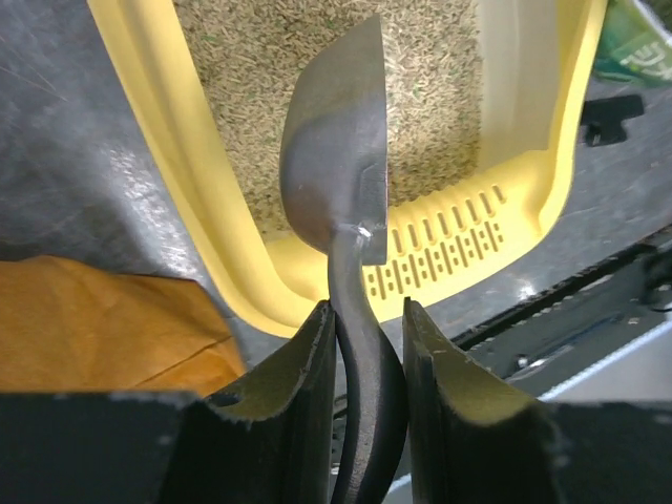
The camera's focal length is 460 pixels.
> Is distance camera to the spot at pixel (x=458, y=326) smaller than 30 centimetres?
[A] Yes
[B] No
[B] No
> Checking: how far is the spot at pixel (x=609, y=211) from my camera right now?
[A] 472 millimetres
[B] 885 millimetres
[A] 472 millimetres
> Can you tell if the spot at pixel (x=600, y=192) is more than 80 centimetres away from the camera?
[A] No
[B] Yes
[A] No
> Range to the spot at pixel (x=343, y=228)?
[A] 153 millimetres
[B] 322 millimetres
[A] 153 millimetres
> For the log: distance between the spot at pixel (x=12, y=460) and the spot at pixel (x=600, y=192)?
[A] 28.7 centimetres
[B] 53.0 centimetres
[B] 53.0 centimetres
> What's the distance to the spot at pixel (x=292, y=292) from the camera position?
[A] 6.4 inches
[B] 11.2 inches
[B] 11.2 inches
